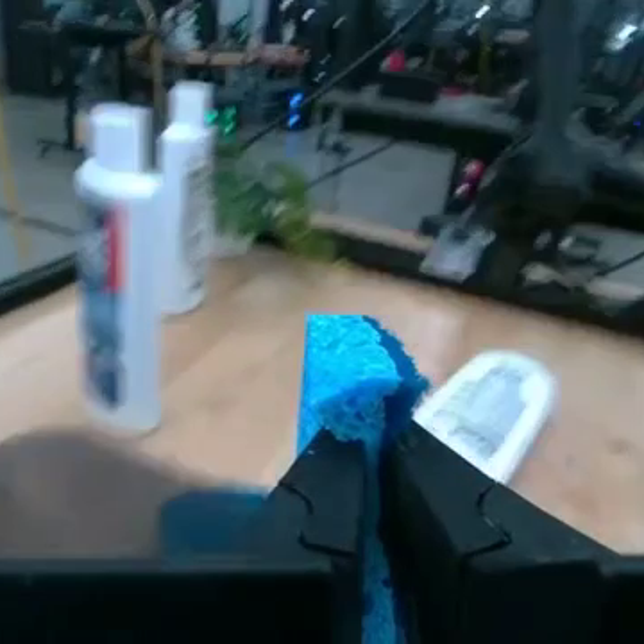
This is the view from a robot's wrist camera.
Query: If a gradient fades the image to black at its bottom edge, which of the white cap at (x=118, y=122) or the blue sponge would be dimmed more?
Result: the blue sponge
Query: From the camera's view, which side of the white bottle at (x=115, y=186) should you push, right or left, to slide it away from the blue sponge?
Result: right
Query: If I'm looking into the lens and want the white cap at (x=118, y=122) moved next to the blue sponge, do I move it to my right or left?
Result: left
Query: To make 'the blue sponge is ___ the camera than the white cap at (x=118, y=122)' false, which would you put in the blank, closer to or farther from?
Result: farther from
Query: Comparing closeness to the camera, which of these claims is a mistake: the blue sponge is nearer or the white bottle at (x=115, y=186) is nearer?
Result: the white bottle is nearer
Query: Suppose I mirror this picture across its horizontal axis. Would the white bottle at (x=115, y=186) then appear on the left or right?
Result: left
